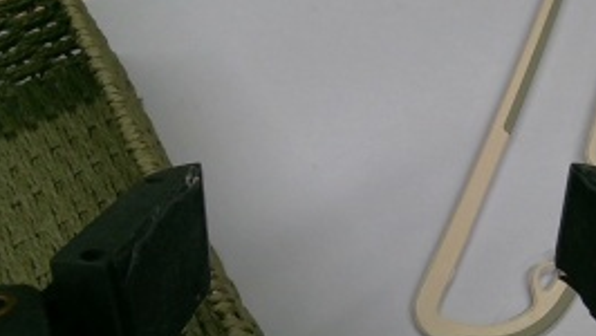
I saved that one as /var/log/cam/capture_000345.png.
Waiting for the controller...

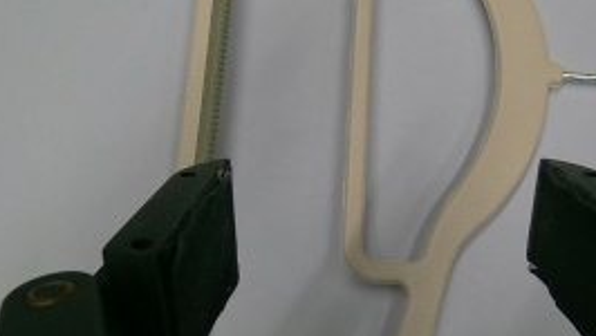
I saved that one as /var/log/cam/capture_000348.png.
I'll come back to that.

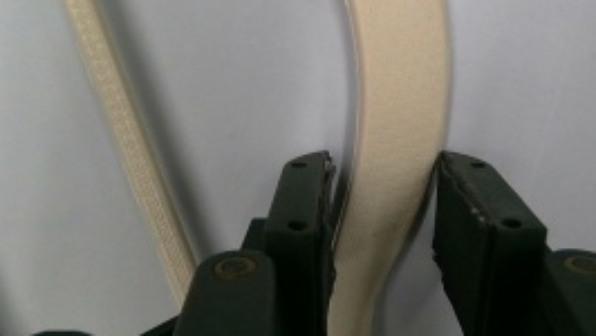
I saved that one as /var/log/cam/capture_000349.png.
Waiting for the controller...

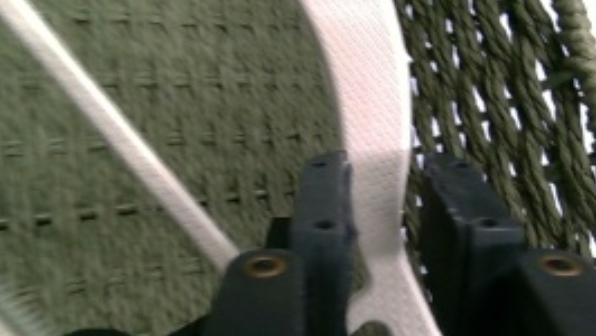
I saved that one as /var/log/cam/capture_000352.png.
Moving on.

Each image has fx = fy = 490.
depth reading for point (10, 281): 15.8 centimeters
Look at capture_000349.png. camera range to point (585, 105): 9.9 centimeters
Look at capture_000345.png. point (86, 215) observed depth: 29.3 centimeters
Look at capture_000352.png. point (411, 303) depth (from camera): 10.3 centimeters
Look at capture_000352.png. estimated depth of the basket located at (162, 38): 19.6 centimeters
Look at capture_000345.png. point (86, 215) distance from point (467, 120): 23.8 centimeters
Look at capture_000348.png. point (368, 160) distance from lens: 17.1 centimeters
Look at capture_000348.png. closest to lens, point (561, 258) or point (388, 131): Point (561, 258)
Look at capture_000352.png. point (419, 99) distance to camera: 16.7 centimeters
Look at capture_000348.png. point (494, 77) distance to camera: 17.5 centimeters
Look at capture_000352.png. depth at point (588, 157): 10.9 centimeters
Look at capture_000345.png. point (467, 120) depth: 30.7 centimeters
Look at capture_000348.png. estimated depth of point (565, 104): 17.1 centimeters
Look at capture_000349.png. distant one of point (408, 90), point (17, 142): Point (17, 142)
